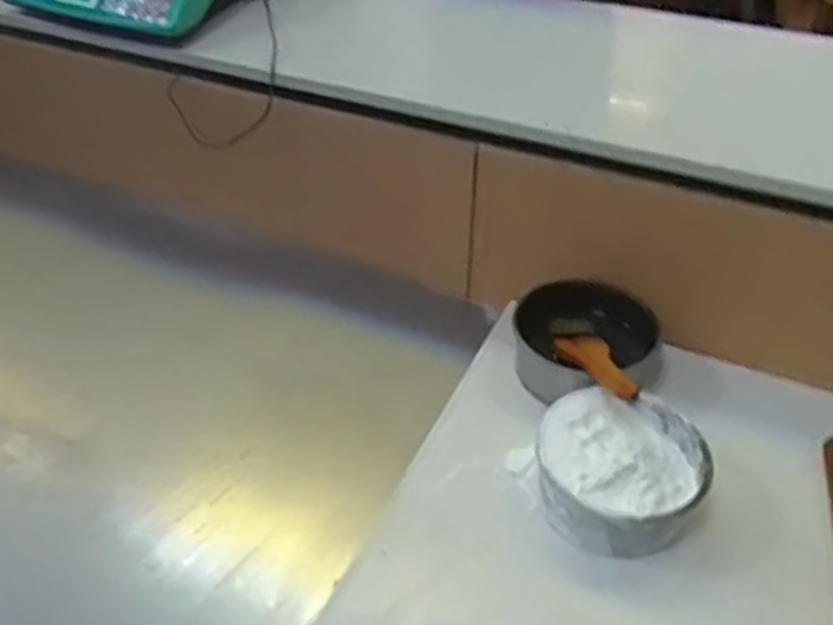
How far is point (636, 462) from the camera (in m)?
0.629
